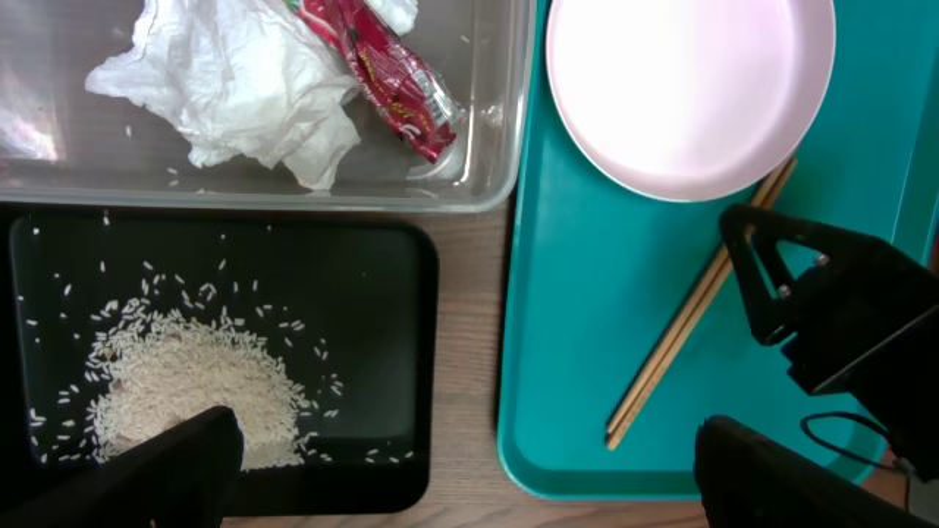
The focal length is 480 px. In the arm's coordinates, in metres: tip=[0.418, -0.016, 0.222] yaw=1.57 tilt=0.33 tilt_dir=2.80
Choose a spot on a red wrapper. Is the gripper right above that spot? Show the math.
Red wrapper: pixel (380, 74)
Spot straight below the gripper: (429, 268)
Offset right in the picture ≈ -0.028 m
Offset up in the picture ≈ 0.113 m
Picture right, in the arm's axes = (cos(yaw), sin(yaw)) = (cos(1.57), sin(1.57)) = (0.001, 1.000)
Picture up, in the arm's axes = (-sin(yaw), cos(yaw)) = (-1.000, 0.001)
Move = offset right × picture right + offset up × picture up = -0.028 × (0.001, 1.000) + 0.113 × (-1.000, 0.001) = (-0.113, -0.028) m
New position = tip + move = (0.418, -0.016) + (-0.113, -0.028) = (0.305, -0.044) m
Distance to move = √((-0.113)² + (-0.028)²) = 0.116 m
Lined up (within 0.02 m)? 0.116 ≥ 0.02, so no
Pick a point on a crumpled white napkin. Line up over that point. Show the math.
Crumpled white napkin: pixel (235, 96)
Spot straight below the gripper: (429, 268)
Offset right in the picture ≈ -0.101 m
Offset up in the picture ≈ 0.097 m
Picture right, in the arm's axes = (cos(yaw), sin(yaw)) = (cos(1.57), sin(1.57)) = (0.001, 1.000)
Picture up, in the arm's axes = (-sin(yaw), cos(yaw)) = (-1.000, 0.001)
Move = offset right × picture right + offset up × picture up = -0.101 × (0.001, 1.000) + 0.097 × (-1.000, 0.001) = (-0.097, -0.101) m
New position = tip + move = (0.418, -0.016) + (-0.097, -0.101) = (0.321, -0.117) m
Distance to move = √((-0.097)² + (-0.101)²) = 0.140 m
Lined up already (within 0.02 m)? 0.140 ≥ 0.02, so no
